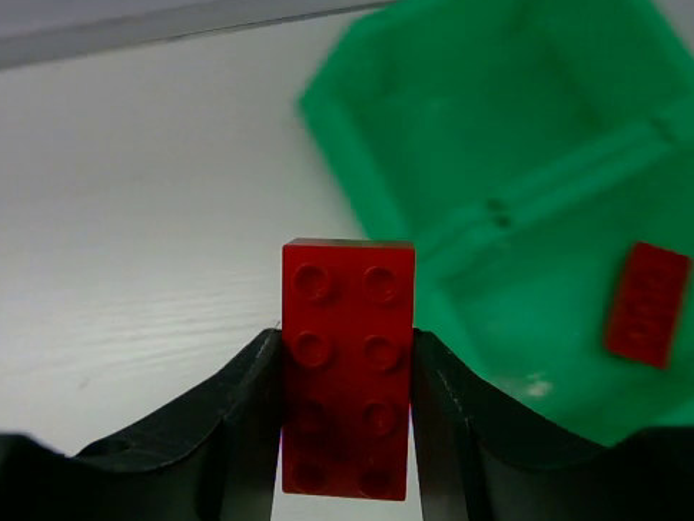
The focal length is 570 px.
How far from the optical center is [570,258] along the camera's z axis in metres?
0.33

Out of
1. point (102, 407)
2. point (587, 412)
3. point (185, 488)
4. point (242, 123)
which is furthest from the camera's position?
point (242, 123)

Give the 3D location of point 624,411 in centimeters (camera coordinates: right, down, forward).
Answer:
(13.8, 7.5, 27.8)

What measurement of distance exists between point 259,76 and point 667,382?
0.30 metres

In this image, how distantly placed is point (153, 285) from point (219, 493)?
11.19 inches

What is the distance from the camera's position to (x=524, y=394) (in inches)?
12.34

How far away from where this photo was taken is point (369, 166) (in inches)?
12.00

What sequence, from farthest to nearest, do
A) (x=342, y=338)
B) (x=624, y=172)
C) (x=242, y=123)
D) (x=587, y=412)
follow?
1. (x=242, y=123)
2. (x=587, y=412)
3. (x=624, y=172)
4. (x=342, y=338)

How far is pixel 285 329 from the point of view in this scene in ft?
0.44

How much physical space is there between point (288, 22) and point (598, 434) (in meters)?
0.31

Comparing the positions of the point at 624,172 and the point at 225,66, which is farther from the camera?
the point at 225,66

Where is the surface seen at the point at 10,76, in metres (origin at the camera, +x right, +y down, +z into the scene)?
(-0.227, -0.124, 0.376)

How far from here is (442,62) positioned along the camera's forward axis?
34.6 centimetres

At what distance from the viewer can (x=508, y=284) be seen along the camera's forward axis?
1.072ft

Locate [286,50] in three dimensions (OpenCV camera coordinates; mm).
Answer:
(-39, -138, 370)

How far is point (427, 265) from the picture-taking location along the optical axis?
0.918 ft

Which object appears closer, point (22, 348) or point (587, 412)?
point (587, 412)

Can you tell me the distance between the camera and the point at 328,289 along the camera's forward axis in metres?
0.13

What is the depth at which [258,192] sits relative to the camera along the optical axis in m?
0.35

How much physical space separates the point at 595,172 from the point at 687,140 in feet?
0.15

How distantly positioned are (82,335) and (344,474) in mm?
258

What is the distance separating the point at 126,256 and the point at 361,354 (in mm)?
257

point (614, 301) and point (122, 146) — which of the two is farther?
point (122, 146)
